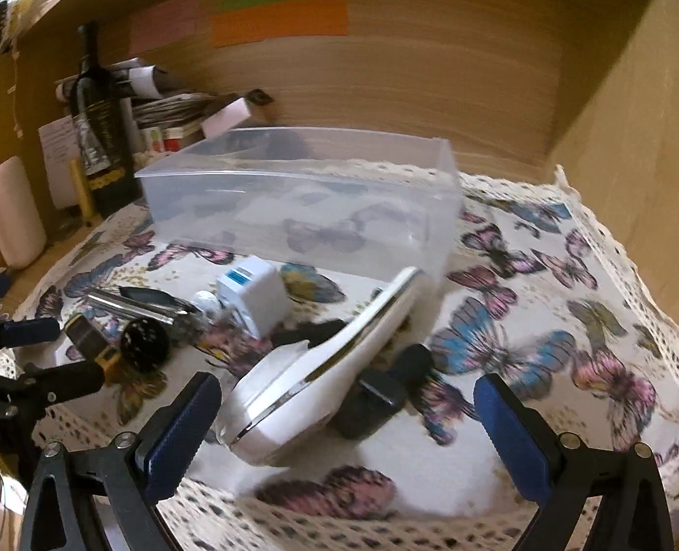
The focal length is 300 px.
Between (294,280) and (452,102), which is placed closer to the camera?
(294,280)

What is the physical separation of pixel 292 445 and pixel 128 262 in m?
0.226

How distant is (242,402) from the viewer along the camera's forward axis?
10.7cm

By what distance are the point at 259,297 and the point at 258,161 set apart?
0.259 m

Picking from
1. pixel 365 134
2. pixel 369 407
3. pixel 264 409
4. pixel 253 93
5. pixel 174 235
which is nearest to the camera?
pixel 264 409

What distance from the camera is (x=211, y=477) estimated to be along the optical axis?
4.02 inches

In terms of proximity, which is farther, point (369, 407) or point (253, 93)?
point (253, 93)

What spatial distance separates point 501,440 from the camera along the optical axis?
7.6cm

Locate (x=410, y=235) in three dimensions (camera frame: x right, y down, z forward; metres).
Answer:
(0.044, -0.025, 0.184)

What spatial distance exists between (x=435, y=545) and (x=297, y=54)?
0.504m

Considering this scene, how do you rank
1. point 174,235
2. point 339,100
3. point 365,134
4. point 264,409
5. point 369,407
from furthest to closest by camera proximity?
point 339,100 → point 365,134 → point 174,235 → point 369,407 → point 264,409

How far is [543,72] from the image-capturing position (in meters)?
0.283

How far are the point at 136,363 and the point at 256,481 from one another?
0.312 feet

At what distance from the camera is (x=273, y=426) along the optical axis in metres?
0.099

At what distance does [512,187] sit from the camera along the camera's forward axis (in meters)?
0.335

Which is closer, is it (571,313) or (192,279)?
(571,313)

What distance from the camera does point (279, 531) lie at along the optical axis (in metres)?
0.085

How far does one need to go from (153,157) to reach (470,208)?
41.0 centimetres

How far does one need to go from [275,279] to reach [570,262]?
27.4 cm

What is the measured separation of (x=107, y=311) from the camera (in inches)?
6.93

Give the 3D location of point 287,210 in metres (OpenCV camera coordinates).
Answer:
(-0.034, -0.043, 0.196)

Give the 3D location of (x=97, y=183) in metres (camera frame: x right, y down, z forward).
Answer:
(-0.314, -0.125, 0.285)

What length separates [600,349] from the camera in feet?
0.477
